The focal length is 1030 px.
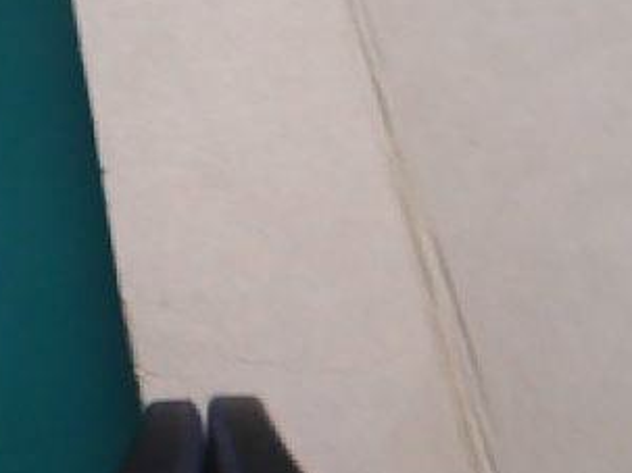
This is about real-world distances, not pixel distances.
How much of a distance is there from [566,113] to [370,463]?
5.24 inches

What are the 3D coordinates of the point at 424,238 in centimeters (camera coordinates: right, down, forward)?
(3.6, 0.1, 35.1)

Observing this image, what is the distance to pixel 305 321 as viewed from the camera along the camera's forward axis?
34.8 centimetres

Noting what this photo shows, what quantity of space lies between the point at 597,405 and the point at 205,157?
0.155m

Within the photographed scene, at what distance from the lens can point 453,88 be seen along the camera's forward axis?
366mm

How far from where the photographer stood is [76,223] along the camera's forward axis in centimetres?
37.4

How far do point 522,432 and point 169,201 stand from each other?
0.142 meters

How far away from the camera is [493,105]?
1.187 feet

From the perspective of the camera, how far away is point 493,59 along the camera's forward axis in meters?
0.367

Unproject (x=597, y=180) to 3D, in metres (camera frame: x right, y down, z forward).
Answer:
(0.090, -0.019, 0.348)

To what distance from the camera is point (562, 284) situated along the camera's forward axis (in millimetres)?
339

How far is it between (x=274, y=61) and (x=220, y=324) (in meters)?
0.101

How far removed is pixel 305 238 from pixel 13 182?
117mm

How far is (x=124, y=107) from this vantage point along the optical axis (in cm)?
38.6

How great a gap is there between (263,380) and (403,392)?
0.149 ft

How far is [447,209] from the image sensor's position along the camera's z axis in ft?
1.157

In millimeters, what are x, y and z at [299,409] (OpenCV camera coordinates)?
(-6, 56, 339)

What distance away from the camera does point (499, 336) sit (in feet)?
1.105
